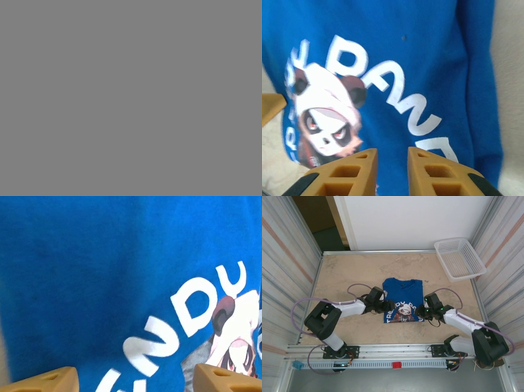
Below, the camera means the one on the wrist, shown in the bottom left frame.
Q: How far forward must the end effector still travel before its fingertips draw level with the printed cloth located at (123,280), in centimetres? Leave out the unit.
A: 2.4
